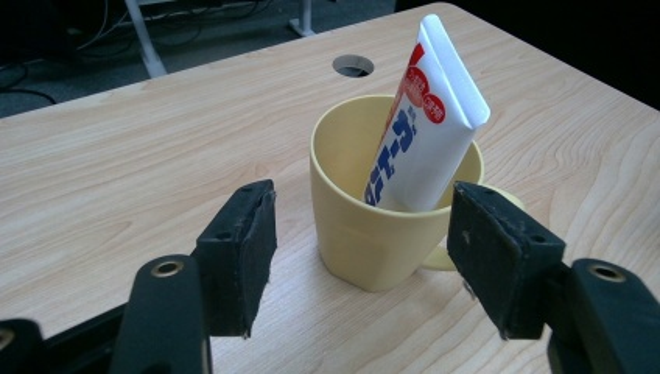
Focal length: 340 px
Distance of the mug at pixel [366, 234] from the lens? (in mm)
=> 160 mm
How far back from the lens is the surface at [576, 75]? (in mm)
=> 419 mm
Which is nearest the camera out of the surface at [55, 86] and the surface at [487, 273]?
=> the surface at [487, 273]
